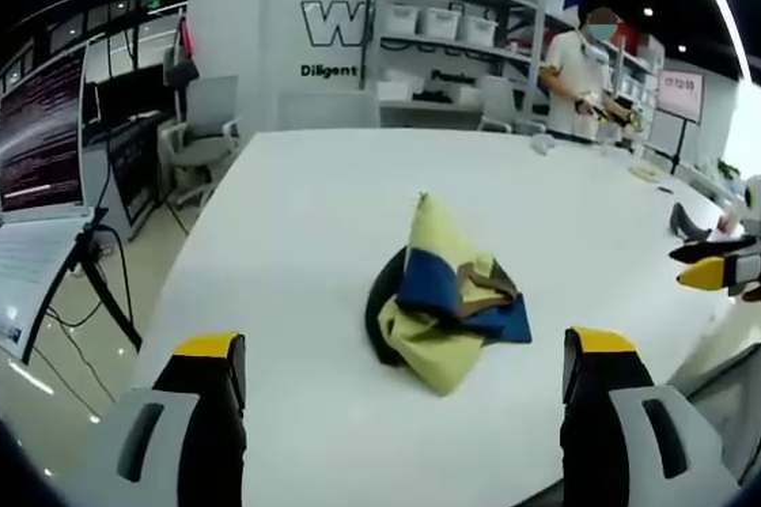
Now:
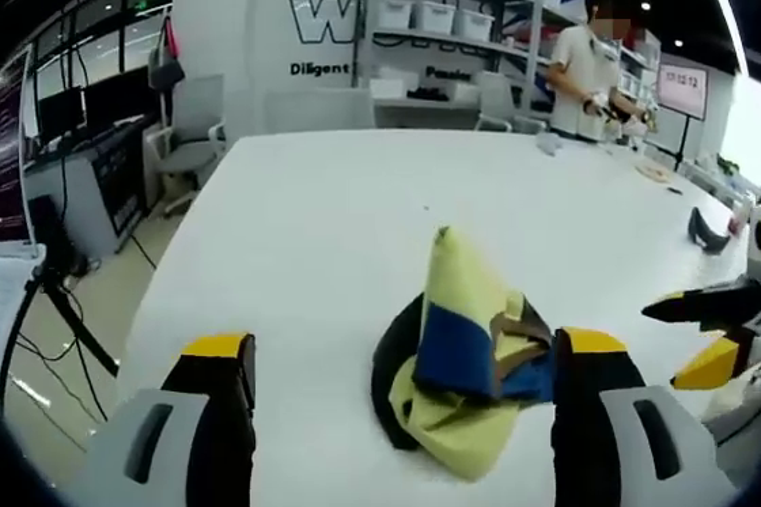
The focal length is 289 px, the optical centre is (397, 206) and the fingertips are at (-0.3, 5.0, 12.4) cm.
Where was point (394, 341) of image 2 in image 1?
[385, 280]
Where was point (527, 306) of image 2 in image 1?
[497, 267]
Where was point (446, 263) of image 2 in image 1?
[424, 219]
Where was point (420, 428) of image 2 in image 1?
[399, 338]
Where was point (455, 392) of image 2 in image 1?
[428, 312]
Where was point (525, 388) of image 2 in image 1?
[488, 323]
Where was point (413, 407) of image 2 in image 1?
[395, 323]
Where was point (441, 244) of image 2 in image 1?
[422, 207]
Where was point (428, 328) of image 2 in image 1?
[409, 266]
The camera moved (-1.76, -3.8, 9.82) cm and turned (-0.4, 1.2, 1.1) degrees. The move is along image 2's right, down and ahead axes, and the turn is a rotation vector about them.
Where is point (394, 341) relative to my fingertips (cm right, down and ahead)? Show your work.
In image 1: (385, 280)
Lens distortion: too large to triangulate
Depth ≈ 24.9 cm
Right of the camera ≈ -0.2 cm
Down from the camera ≈ 12.6 cm
Offset = (right, down, depth) - fingertips = (-0.2, 12.6, 24.9) - (-0.3, 5.0, 12.4) = (0.1, 7.6, 12.5) cm
Would closing now pinch that exact spot? no
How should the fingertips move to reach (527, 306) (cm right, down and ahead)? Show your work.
In image 1: (497, 267)
Lens distortion: too large to triangulate
Depth ≈ 31.5 cm
Right of the camera ≈ 16.1 cm
Down from the camera ≈ 12.3 cm
Offset = (right, down, depth) - fingertips = (16.1, 12.3, 31.5) - (-0.3, 5.0, 12.4) = (16.4, 7.3, 19.1) cm
Would closing now pinch that exact spot? no
